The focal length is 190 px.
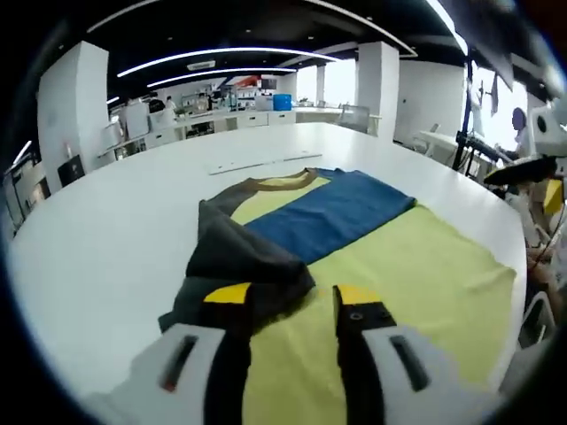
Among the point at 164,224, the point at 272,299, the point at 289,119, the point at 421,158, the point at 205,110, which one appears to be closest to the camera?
the point at 272,299

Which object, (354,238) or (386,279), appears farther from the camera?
(354,238)

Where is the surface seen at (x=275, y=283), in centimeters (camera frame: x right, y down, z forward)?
(-1.4, 6.1, 14.6)

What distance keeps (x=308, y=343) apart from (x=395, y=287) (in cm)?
9.9

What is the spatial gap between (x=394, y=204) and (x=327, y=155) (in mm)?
275

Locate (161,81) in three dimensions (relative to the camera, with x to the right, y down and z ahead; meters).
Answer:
(-4.088, -4.034, 3.764)

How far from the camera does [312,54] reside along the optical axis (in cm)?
396.0

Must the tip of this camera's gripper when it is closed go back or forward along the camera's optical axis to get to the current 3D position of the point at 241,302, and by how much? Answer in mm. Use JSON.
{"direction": "back", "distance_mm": 37}

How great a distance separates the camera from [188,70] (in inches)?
154.90

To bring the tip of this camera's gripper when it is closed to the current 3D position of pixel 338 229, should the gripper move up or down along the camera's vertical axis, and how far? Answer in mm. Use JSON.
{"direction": "up", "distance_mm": 27}

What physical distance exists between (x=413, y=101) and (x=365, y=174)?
15.381 ft

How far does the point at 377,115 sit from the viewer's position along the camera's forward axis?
326.9 cm

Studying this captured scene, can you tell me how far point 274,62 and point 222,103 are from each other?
2471mm

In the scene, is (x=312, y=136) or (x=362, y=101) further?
(x=362, y=101)

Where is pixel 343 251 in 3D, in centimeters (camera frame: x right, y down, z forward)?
(5.6, 4.6, 19.6)

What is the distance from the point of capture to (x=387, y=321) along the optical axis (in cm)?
6.8

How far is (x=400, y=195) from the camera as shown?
0.922 ft

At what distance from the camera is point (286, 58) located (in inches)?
190.90

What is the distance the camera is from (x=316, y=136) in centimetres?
69.8

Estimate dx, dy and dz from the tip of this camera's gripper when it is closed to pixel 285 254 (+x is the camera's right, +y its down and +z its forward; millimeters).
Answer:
(-3, -10, 42)

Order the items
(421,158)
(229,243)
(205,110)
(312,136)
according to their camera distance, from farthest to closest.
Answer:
(205,110) → (312,136) → (421,158) → (229,243)

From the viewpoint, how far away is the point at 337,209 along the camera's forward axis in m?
0.26

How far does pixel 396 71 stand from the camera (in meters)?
2.80

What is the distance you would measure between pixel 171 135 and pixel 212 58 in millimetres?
4082

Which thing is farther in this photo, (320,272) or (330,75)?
(330,75)

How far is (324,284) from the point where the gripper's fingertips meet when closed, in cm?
5.3

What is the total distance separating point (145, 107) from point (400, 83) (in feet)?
16.85
